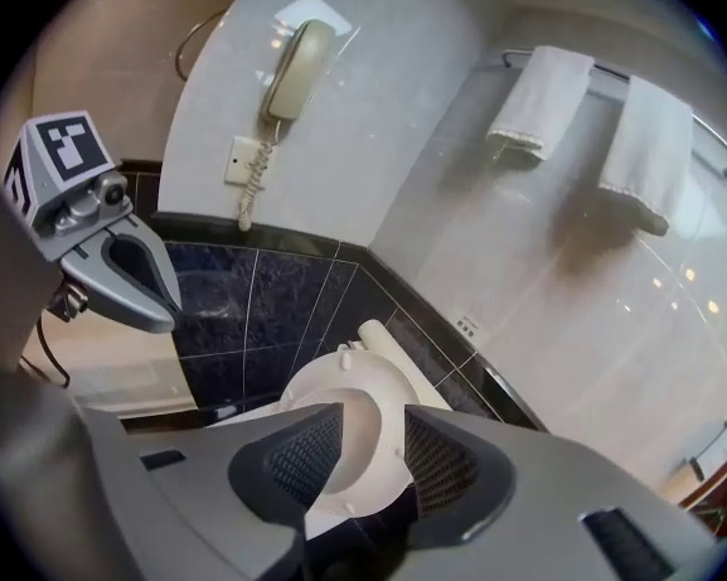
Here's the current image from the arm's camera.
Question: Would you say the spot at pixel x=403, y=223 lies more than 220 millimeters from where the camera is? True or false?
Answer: True

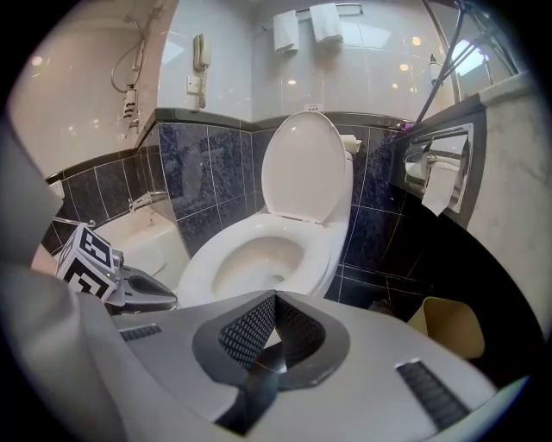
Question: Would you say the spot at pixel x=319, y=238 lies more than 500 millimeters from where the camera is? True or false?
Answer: False

